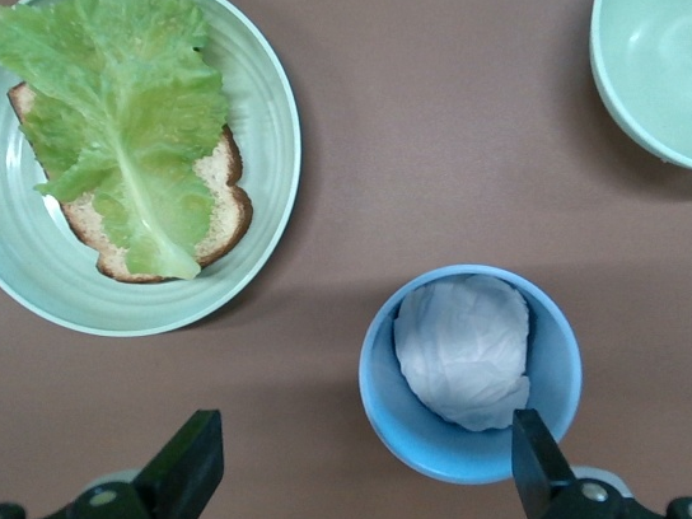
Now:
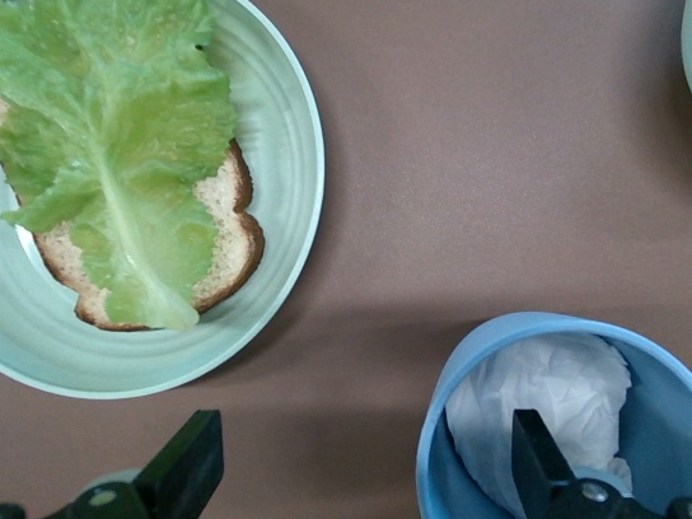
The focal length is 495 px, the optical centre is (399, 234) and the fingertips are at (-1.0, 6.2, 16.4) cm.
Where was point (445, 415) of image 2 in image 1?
[394, 346]
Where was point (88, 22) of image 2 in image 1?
[102, 25]
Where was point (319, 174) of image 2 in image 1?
[297, 154]
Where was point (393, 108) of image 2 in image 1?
[359, 99]
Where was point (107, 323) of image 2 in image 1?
[124, 276]
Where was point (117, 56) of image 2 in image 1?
[127, 54]
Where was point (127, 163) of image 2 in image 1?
[138, 144]
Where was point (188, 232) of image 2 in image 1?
[190, 201]
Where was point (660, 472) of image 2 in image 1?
[546, 381]
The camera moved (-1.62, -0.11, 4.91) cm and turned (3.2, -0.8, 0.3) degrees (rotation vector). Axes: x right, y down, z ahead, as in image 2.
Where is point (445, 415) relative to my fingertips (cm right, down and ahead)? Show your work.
In image 1: (394, 346)
Lens distortion: small
Without the rotation = (394, 346) rotated by (-3.2, 0.8, -0.3) degrees = (402, 375)
Disparity in x = 402 - 445 = -43 px
Pixels from centre = 402 - 399 = 3 px
Depth = (focal length · move right - pixels from centre · move ahead) / disparity = (495 · (-1.62) - 3 · 4.91) / (-43) = (-801.9 - 14.73) / (-43) = -816.63 / (-43) = 19.0 cm
Right of the camera = (x - centre x) · depth / focal length = (445 - 399) · 19.0 / 495 = 1.8 cm
Down from the camera = (y - centre y) · depth / focal length = (415 - 234) · 19.0 / 495 = 6.9 cm
Offset = (right, down, depth) - fingertips = (1.8, 6.9, 19.0) - (-1.0, 6.2, 16.4) = (2.8, 0.7, 2.6) cm
If I closed now, would that point be between the fingertips? no
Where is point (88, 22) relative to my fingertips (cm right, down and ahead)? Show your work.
In image 1: (102, 25)
Lens distortion: small
Without the rotation = (102, 25) rotated by (-3.2, 0.8, -0.3) degrees = (117, 60)
Disparity in y = 60 - 22 = 38 px
Pixels from centre = 60 - 234 = -174 px
Depth = (focal length · move down - pixels from centre · move ahead) / disparity = (495 · (-0.11) - (-174) · 4.91) / 38 = (-54.45 - (-854.34)) / 38 = 799.89 / 38 = 21.0 cm
Right of the camera ≈ -13.3 cm
Down from the camera ≈ -9.2 cm
Offset = (right, down, depth) - fingertips = (-13.3, -9.2, 21.0) - (-1.0, 6.2, 16.4) = (-12.3, -15.4, 4.6) cm
If I closed now, would that point be between the fingertips? no
